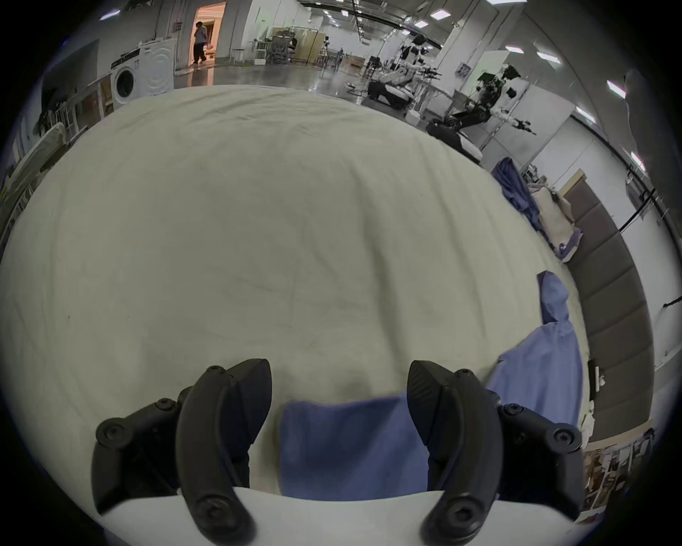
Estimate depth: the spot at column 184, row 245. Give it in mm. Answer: Around 130 millimetres
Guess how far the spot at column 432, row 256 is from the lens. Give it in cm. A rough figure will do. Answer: Around 21 centimetres
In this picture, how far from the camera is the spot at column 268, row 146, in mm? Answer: Around 225 millimetres
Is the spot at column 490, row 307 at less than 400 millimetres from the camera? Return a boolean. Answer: True
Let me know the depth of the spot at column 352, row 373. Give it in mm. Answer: Around 125 millimetres
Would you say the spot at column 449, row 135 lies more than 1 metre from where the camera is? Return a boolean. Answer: True
